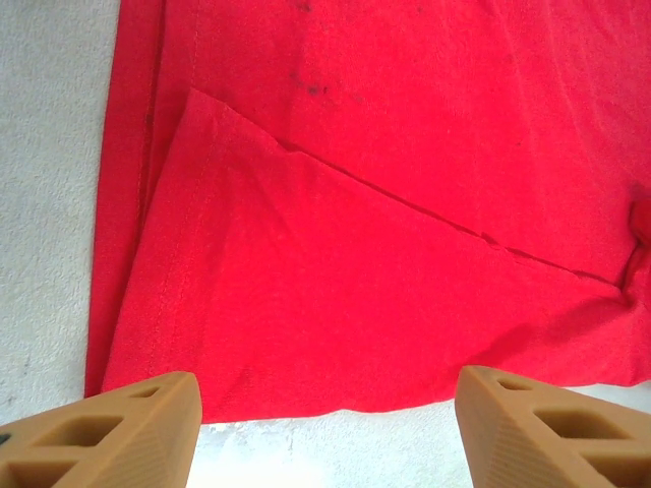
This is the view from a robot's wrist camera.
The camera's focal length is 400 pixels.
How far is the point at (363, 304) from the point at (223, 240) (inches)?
roughly 3 in

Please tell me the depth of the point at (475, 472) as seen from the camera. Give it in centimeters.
roughly 8 cm

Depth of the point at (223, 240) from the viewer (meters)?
roughly 0.16 m

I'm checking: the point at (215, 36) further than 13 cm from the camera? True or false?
true

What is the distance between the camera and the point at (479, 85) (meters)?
roughly 0.25 m

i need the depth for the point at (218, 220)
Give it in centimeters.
roughly 16 cm

